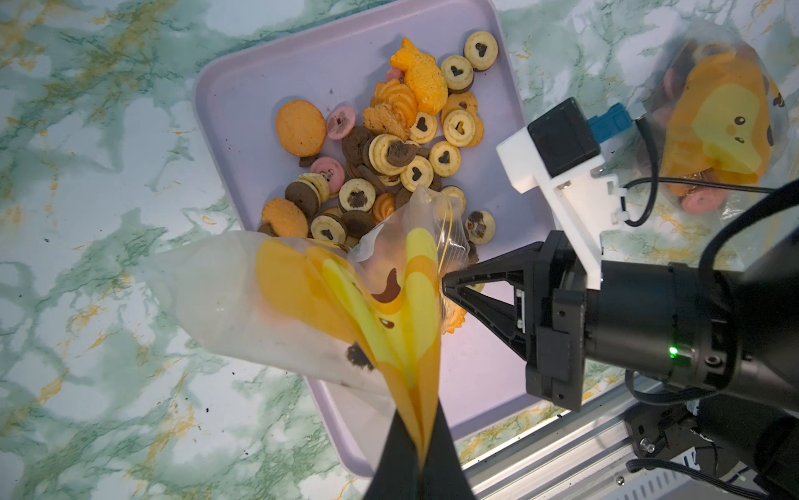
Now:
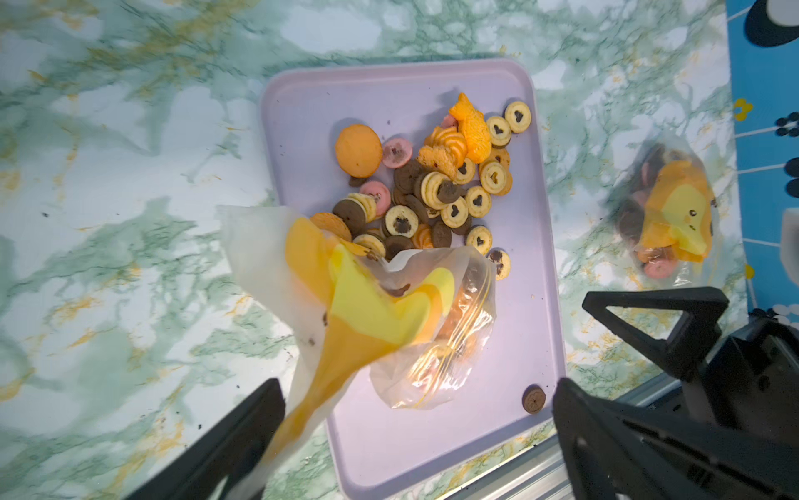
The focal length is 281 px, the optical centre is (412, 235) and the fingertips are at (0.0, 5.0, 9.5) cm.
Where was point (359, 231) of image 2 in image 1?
[315, 213]
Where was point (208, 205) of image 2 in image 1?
[174, 209]
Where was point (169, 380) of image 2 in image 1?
[174, 371]
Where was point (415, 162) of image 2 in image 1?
[362, 128]
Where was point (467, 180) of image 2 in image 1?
[430, 137]
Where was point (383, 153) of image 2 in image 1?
[327, 126]
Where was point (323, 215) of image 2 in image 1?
[276, 202]
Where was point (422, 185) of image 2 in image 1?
[369, 151]
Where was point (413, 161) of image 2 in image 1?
[359, 128]
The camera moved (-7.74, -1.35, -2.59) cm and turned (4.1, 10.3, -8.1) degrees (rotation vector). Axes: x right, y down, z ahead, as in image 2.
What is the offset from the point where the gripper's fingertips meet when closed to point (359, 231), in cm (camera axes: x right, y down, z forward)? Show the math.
Match in image 1: (315, 213)
Lens distortion: small
Corrected for the turn = (315, 213) rotated by (-4.1, -10.3, 8.1) degrees = (258, 214)
Shift in x = 258 - 359 = -101 px
Pixels from centre = 258 - 412 = -154 px
Depth = (focal length * move right - pixels from centre * move ahead) / shift = (281 * (-7.74) - (-154) * (-2.59)) / (-101) = (-2174.94 - 398.86) / (-101) = -2573.8 / (-101) = 25.5 cm
Right of the camera = (x - centre x) * depth / focal length = (359 - 412) * 25.5 / 281 = -4.8 cm
Down from the camera = (y - centre y) * depth / focal length = (231 - 235) * 25.5 / 281 = -0.4 cm
Offset = (right, down, depth) - fingertips = (-4.8, -0.4, 25.5) - (0.0, 5.0, 9.5) = (-4.8, -5.4, 16.0) cm
Between the fingers? no
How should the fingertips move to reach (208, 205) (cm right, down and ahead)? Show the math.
Match in image 1: (174, 209)
Lens distortion: small
Corrected for the turn = (174, 209) rotated by (-4.1, -10.3, 8.1) degrees = (80, 183)
Shift in x = 80 - 208 = -128 px
Pixels from centre = 80 - 412 = -332 px
Depth = (focal length * move right - pixels from centre * move ahead) / shift = (281 * (-7.74) - (-332) * (-2.59)) / (-128) = (-2174.94 - 859.88) / (-128) = -3034.82 / (-128) = 23.7 cm
Right of the camera: about -17.3 cm
Down from the camera: about -2.4 cm
Offset = (right, down, depth) - fingertips = (-17.3, -2.4, 23.7) - (0.0, 5.0, 9.5) = (-17.3, -7.4, 14.2) cm
Between the fingers? no
